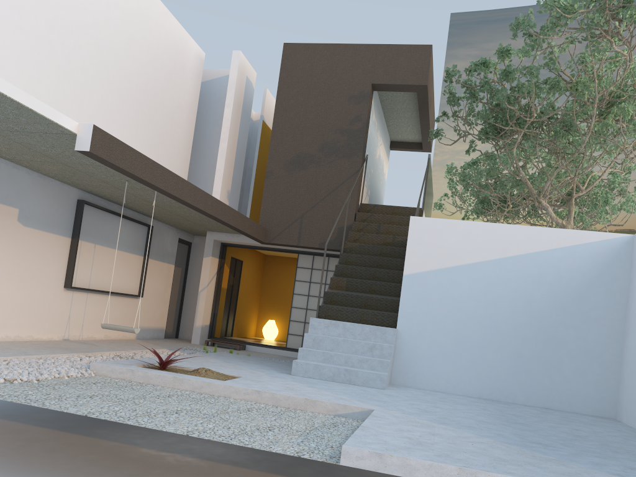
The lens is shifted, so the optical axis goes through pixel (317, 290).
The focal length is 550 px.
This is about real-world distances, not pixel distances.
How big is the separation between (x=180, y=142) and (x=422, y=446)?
8657 mm

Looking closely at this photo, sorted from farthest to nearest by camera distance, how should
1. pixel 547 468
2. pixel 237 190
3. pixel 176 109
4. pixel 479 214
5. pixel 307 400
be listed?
pixel 479 214 > pixel 237 190 > pixel 176 109 > pixel 307 400 > pixel 547 468

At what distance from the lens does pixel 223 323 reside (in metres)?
11.6

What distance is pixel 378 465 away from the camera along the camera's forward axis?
10.5 ft

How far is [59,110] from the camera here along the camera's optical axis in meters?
7.33

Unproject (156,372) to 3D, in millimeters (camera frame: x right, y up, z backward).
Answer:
(-1577, -805, -5343)

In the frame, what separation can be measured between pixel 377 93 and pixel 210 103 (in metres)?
3.63

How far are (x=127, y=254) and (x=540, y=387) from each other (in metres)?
6.67

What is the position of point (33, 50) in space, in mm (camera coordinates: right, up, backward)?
(-3518, 2962, -6775)

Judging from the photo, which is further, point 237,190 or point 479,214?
point 479,214

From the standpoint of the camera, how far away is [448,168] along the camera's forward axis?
49.7ft

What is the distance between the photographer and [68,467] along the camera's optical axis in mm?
4529

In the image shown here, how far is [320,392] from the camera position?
5.50 m

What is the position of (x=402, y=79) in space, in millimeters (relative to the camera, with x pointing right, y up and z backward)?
(1485, 3714, -9675)

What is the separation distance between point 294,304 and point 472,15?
17.1m

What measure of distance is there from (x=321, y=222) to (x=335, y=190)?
619mm

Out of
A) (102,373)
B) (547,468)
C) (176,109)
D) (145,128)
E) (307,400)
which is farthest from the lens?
(176,109)

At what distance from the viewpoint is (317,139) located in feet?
32.6

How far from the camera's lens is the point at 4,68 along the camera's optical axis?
21.0ft

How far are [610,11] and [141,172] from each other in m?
6.16

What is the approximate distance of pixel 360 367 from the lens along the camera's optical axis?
22.1 feet

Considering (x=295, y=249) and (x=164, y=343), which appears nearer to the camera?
(x=164, y=343)
